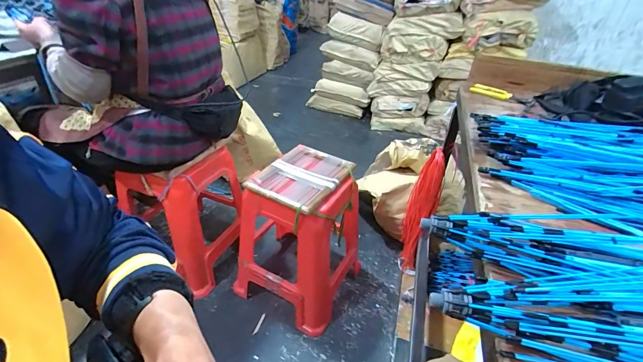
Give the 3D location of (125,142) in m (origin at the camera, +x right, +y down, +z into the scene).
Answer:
(-0.525, -0.104, 0.871)

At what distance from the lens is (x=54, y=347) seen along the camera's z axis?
7.67 inches

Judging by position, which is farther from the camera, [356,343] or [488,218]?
[356,343]

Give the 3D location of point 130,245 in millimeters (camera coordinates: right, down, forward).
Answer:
(-188, 63, 320)

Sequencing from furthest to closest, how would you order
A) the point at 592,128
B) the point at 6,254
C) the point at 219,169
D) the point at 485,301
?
the point at 219,169
the point at 592,128
the point at 485,301
the point at 6,254

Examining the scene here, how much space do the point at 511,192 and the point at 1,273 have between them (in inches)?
23.86

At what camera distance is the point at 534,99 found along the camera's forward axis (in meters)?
0.917

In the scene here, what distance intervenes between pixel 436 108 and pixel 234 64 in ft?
5.435

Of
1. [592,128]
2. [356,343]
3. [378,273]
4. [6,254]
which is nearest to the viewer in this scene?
[6,254]

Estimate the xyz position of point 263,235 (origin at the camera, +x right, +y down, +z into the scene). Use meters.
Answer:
(-0.257, 0.238, 1.435)

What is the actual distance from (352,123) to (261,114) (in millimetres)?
730

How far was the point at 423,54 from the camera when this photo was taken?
7.412 feet

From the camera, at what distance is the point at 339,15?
2.419 m

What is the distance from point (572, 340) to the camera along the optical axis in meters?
0.293

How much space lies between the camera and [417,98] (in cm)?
233.9

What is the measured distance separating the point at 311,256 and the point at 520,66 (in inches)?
34.06

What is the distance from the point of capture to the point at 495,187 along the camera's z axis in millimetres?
548

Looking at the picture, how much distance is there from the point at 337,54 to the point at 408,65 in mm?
525

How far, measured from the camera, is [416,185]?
129.4 centimetres

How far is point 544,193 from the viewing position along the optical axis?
0.530 meters

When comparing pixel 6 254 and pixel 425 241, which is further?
pixel 425 241

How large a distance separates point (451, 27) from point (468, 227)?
2.171 metres

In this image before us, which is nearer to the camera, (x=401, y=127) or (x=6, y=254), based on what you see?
(x=6, y=254)
